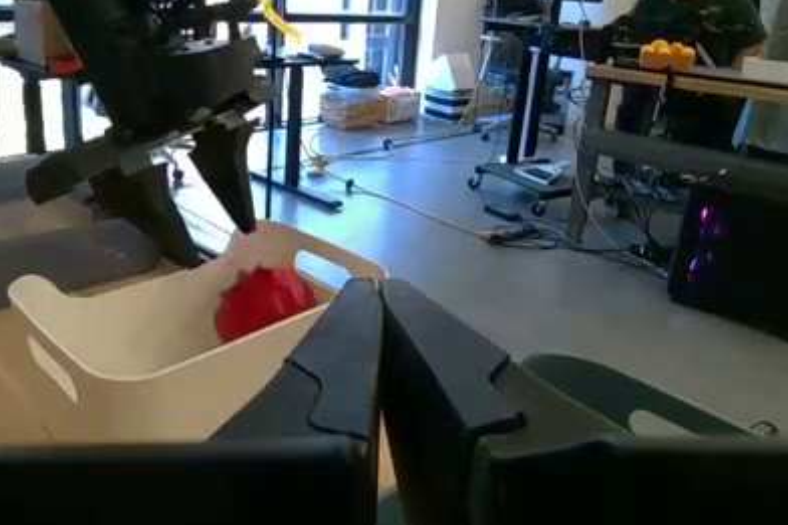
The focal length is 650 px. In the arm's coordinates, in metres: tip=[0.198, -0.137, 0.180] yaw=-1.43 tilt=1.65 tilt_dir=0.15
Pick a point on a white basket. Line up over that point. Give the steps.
White basket: pixel (141, 381)
Spot straight below the gripper: below the picture
Offset right in the picture ≈ -0.083 m
Offset up in the picture ≈ 0.149 m
Picture right, in the arm's axes = (cos(yaw), sin(yaw)) = (cos(-1.43), sin(-1.43)) = (0.140, -0.990)
Picture up, in the arm's axes = (-sin(yaw), cos(yaw)) = (0.990, 0.140)
Move = offset right * picture right + offset up * picture up = -0.083 * (0.140, -0.990) + 0.149 * (0.990, 0.140) = (0.136, 0.103) m
New position = tip + move = (0.198, -0.137) + (0.136, 0.103) = (0.334, -0.034) m
Length of the move = sqrt(0.136^2 + 0.103^2) = 0.171 m
Lined up before moving (within 0.02 m)? 0.171 >= 0.02, so no
